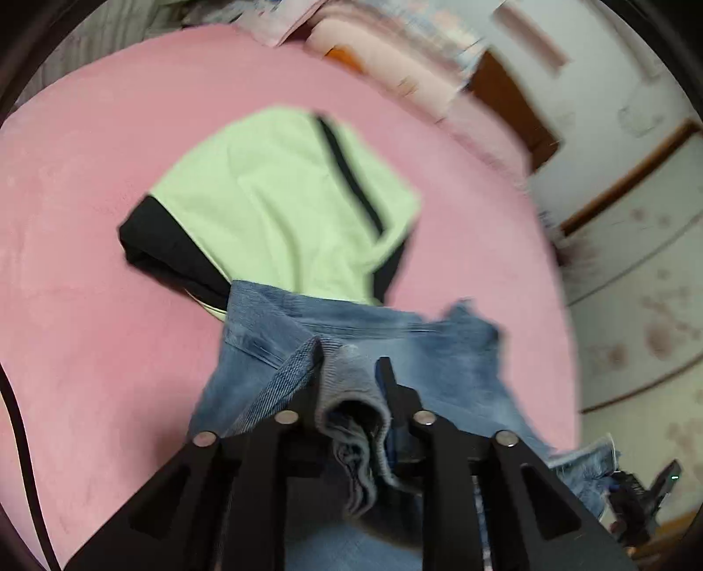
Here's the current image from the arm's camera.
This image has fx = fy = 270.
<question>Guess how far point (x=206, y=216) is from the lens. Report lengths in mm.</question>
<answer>About 207 millimeters.</answer>
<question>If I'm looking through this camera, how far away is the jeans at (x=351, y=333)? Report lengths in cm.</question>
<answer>About 24.9 centimeters.</answer>
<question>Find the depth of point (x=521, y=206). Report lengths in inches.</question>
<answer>About 40.1 inches.</answer>
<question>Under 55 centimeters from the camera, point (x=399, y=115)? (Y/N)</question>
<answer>N.</answer>
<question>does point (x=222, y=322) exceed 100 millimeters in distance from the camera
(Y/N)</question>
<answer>Y.</answer>
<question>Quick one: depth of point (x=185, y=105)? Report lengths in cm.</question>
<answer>About 31.8 centimeters.</answer>
